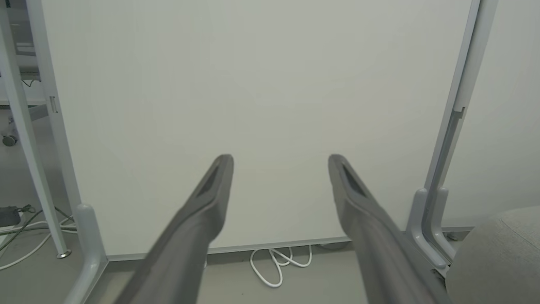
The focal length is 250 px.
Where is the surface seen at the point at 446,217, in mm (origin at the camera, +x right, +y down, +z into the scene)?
(617, 230, 834)

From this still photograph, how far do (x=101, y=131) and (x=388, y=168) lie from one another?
2.468ft

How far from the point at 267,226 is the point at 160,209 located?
11.74 inches

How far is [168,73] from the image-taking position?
566mm

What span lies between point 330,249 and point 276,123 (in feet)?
1.660

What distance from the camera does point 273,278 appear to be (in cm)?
75.1

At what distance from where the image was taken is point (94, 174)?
2.081ft

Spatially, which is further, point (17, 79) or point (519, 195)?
point (519, 195)

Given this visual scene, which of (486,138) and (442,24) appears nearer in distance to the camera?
(442,24)

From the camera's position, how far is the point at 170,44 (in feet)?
1.789

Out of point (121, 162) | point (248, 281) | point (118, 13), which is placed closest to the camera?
point (118, 13)

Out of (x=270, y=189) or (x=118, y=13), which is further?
(x=270, y=189)

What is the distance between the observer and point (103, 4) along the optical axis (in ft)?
1.655

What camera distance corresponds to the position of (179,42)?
545mm

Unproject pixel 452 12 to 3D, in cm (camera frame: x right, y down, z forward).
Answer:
(45.6, -35.1, 57.4)

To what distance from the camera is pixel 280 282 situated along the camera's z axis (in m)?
0.739

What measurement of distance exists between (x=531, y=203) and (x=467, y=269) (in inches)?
26.41

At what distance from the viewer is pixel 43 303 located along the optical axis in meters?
0.666

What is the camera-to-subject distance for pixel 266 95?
60.6 centimetres

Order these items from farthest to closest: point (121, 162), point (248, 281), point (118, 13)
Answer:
point (248, 281)
point (121, 162)
point (118, 13)

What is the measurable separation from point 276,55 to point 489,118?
671 millimetres

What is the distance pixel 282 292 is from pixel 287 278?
0.052m

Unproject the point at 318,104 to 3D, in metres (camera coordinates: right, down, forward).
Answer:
(0.125, -0.121, 0.628)
